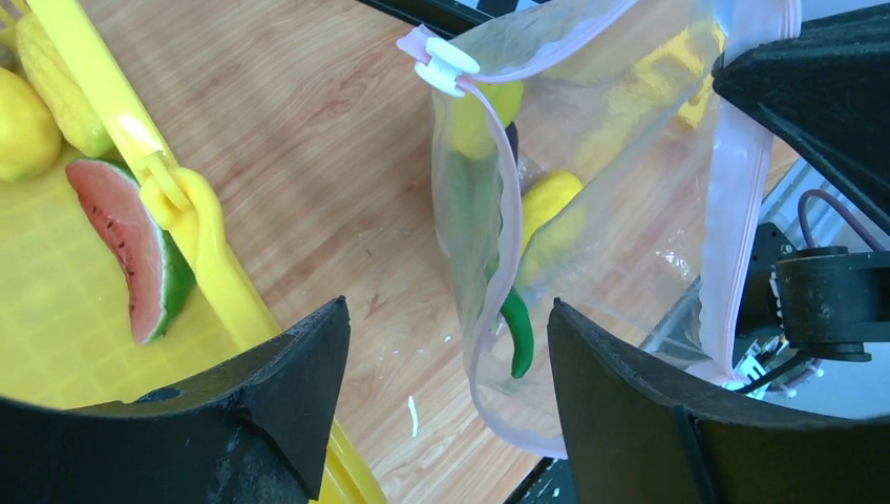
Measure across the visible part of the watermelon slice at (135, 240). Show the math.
Real size ≈ 12.7 cm
Opposite edges: (104, 162), (169, 323)
Size in pixels = √((169 − 104)² + (323 − 162)²) = 174 px
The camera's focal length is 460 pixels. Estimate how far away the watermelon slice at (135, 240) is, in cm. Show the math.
Depth = focal length × real size / size in pixels = 460 × 12.7 / 174 = 33.6 cm
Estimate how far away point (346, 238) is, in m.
0.40
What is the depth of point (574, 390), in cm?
11.6
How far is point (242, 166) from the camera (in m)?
0.39
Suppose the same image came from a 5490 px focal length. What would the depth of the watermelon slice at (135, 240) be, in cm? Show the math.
Depth = focal length × real size / size in pixels = 5490 × 12.7 / 174 = 400.7 cm
